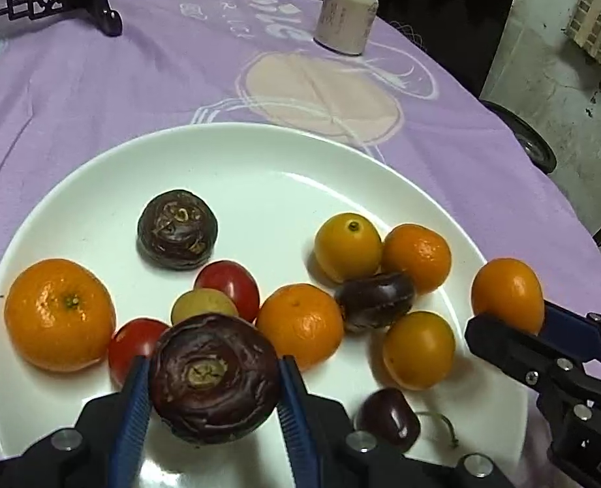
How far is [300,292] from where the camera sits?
0.551 ft

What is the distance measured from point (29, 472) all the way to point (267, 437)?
112mm

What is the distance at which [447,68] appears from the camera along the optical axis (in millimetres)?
1312

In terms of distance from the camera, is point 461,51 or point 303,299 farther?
point 461,51

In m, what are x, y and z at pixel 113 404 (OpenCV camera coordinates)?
(-0.044, 0.040, 0.084)

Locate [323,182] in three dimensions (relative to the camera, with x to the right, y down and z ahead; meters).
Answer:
(0.015, -0.038, 0.248)

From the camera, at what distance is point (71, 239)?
16.5 cm

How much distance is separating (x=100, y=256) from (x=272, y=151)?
4.72 inches

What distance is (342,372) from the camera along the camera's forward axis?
0.183 m

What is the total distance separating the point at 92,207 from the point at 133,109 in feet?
0.427

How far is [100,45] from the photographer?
0.337 meters

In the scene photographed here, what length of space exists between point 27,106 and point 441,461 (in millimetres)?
355

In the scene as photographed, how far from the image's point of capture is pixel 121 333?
0.134 meters

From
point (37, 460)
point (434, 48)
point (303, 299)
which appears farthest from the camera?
point (434, 48)

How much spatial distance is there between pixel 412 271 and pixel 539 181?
0.282 meters

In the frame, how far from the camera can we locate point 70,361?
4.89 inches

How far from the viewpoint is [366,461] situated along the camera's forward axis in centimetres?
7.3

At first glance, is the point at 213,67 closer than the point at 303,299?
No

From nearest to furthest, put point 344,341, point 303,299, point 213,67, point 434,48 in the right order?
point 303,299
point 344,341
point 213,67
point 434,48

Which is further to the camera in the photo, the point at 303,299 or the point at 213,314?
the point at 303,299

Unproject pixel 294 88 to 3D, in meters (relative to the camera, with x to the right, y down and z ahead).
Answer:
(-0.001, -0.142, 0.350)

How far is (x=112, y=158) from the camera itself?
0.187 meters

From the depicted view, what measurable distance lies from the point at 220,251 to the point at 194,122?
4.93 inches
